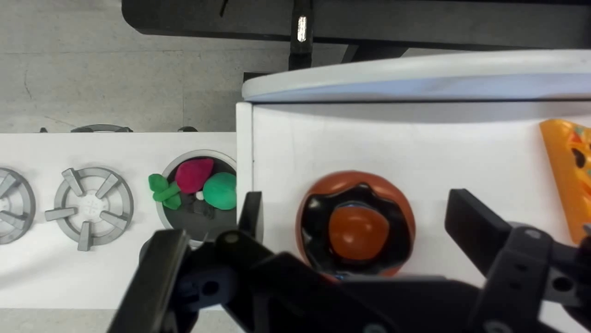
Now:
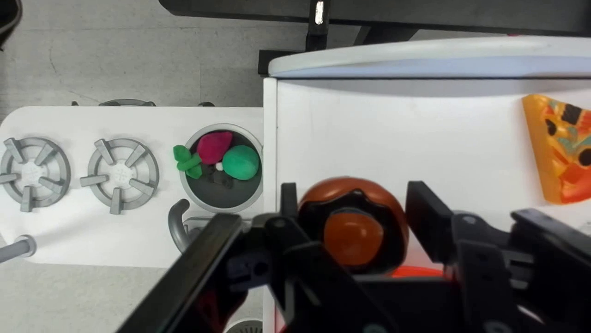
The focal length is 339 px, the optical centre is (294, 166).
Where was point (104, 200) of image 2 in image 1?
[72, 235]
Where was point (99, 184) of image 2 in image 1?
[66, 217]
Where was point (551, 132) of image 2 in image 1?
[579, 164]
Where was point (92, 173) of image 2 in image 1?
[59, 205]
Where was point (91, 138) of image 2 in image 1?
[59, 167]
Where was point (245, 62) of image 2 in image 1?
[230, 84]
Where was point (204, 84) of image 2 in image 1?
[187, 108]
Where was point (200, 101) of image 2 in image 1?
[181, 125]
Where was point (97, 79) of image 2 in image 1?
[74, 103]
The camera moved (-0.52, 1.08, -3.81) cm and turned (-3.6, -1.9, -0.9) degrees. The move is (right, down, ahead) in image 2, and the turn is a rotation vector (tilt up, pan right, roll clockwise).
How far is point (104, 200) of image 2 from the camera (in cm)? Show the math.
Same point in image 1: (72, 235)
Lens distortion: small
Corrected for the turn = (72, 235) rotated by (3.6, 1.9, 0.9) degrees = (89, 209)
Disparity in x = 89 - 104 = -15 px
Pixels from centre = 89 - 294 = -205 px
Depth = (focal length × move right - pixels from centre × move ahead) / disparity = (339 × (-0.52) - (-205) × (-3.81)) / (-15) = (-176.28 - 781.05) / (-15) = -957.33 / (-15) = 63.8 cm
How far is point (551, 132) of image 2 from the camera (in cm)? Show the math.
Same point in image 1: (579, 164)
Lens distortion: small
Corrected for the turn = (579, 164) rotated by (3.6, 1.9, 0.9) degrees = (600, 147)
Disparity in x = 600 - 551 = 49 px
Pixels from centre = 600 - 294 = 306 px
Depth = (focal length × move right - pixels from centre × move ahead) / disparity = (339 × (-0.52) - 306 × (-3.81)) / 49 = (-176.28 - (-1165.86)) / 49 = 989.58 / 49 = 20.2 cm
